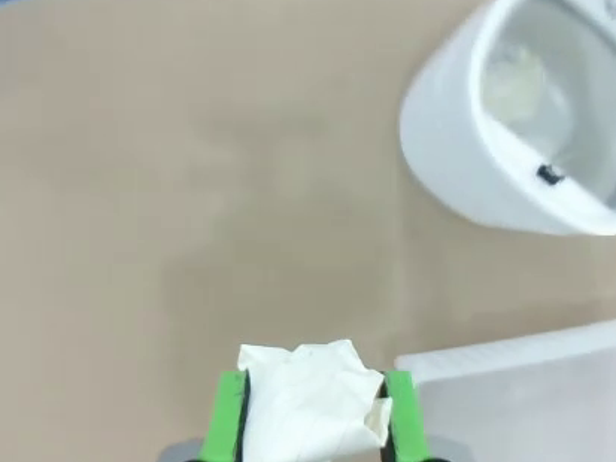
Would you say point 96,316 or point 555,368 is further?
point 555,368

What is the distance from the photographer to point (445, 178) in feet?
1.01

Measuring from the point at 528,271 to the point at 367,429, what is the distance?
29.9 centimetres

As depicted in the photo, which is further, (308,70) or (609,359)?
(609,359)

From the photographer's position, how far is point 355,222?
0.36m

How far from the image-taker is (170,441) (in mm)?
361

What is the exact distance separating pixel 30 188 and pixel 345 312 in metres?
0.24

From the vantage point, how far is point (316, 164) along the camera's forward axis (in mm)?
362

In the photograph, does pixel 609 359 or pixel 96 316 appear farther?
pixel 609 359

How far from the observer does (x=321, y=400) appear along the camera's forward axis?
124 millimetres

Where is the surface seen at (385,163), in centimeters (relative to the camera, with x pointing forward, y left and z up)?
(36.5, -5.3, 4.6)

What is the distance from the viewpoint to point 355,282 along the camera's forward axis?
0.37m

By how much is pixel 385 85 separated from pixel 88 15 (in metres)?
0.22

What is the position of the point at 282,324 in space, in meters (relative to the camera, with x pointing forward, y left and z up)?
(0.364, 0.017, -0.063)

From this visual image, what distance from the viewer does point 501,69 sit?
33.5cm

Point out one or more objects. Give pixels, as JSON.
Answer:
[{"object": "white mesh basket", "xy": [554, 389]}]

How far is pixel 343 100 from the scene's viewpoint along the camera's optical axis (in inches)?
14.23

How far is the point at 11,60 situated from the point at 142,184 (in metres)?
0.14
